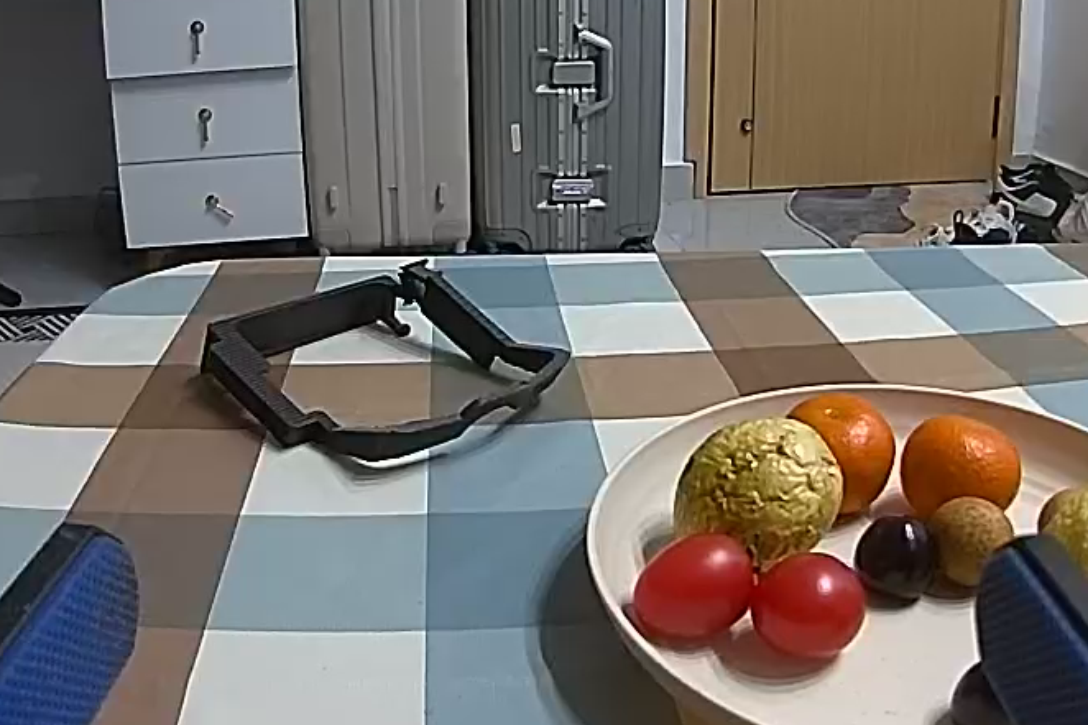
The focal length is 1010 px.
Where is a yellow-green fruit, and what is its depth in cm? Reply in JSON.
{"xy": [760, 482], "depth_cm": 31.9}
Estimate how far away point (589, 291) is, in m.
0.63
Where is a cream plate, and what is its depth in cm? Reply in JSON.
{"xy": [870, 712], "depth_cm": 26.9}
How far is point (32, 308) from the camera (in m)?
1.96
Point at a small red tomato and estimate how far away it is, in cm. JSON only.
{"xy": [696, 586], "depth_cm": 29.7}
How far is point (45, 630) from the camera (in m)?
0.09
